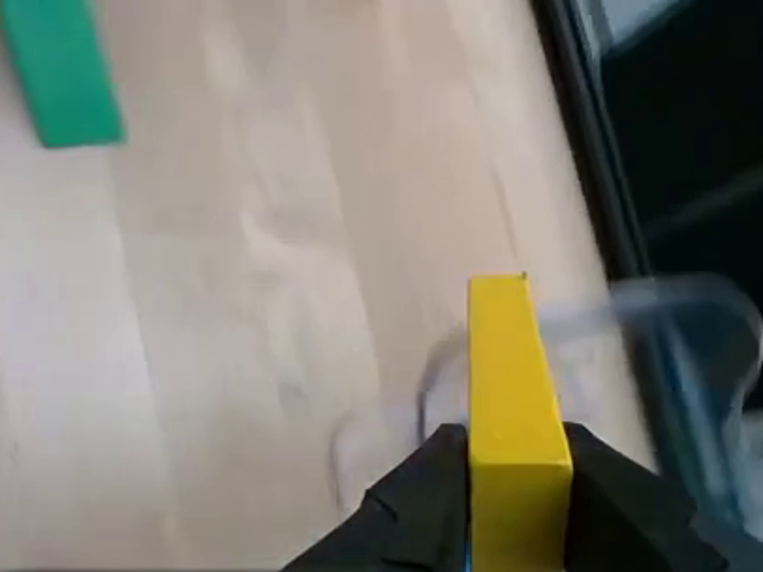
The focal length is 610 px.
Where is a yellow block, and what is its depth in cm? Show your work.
Pixel: (521, 469)
Opposite edges: (470, 430), (560, 428)
Apparent size = √((560 − 470)² + (430 − 428)²) = 90 px
Actual size ≈ 1.4 cm
Distance from the camera = focal length × actual size / apparent size = 610 × 1.4 / 90 = 9.5 cm
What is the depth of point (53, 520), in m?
0.207
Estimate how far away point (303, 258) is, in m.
0.271
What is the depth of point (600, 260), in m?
0.364
